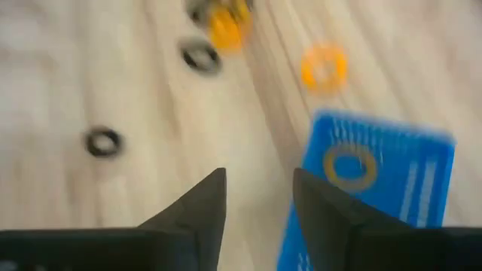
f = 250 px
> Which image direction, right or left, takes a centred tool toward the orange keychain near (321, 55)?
right
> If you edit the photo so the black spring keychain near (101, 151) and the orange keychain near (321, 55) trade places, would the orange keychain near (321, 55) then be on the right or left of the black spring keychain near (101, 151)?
left
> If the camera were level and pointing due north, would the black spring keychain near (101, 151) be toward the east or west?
west
